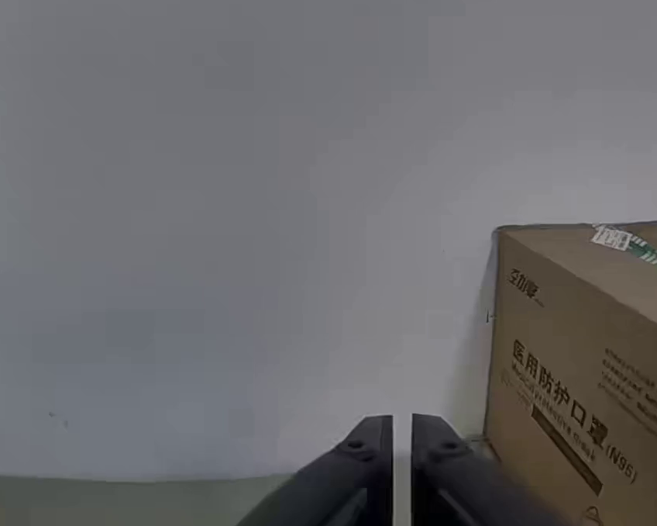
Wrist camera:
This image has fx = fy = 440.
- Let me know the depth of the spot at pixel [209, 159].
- 68.8 cm
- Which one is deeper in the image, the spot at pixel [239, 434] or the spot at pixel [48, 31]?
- The spot at pixel [239, 434]
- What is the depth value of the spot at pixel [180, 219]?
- 71.2 cm
